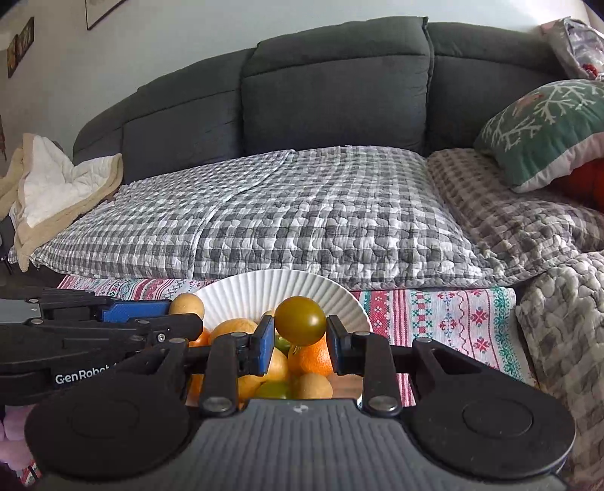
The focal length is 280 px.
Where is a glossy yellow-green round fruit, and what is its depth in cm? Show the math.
Position in the image: (301, 321)
Endpoints: (300, 296), (300, 346)
Span in the image = 346 - 296 = 50 px
Actual span ~ 2.6 cm
Distance = focal length * actual span / span in the image = 280 * 2.6 / 50 = 14.6 cm
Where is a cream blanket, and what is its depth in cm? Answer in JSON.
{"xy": [68, 191], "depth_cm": 90.8}
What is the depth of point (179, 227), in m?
0.406
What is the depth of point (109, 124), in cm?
101.0
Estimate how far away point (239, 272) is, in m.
0.360
